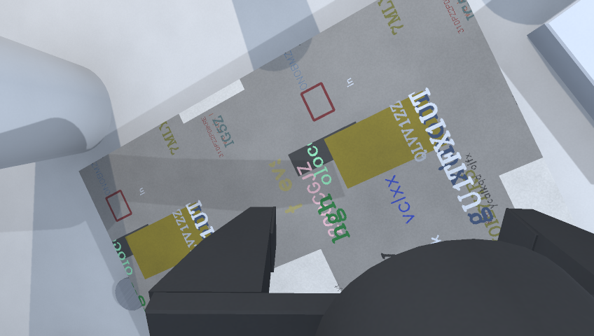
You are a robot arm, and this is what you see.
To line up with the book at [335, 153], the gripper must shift left.
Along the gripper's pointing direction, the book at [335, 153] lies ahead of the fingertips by fifty-eight millimetres.
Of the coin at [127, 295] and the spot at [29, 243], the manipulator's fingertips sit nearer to the coin at [127, 295].
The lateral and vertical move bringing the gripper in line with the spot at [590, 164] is one hundred one millimetres to the right and four millimetres up.
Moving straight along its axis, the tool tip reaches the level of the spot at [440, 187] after forty-three millimetres.
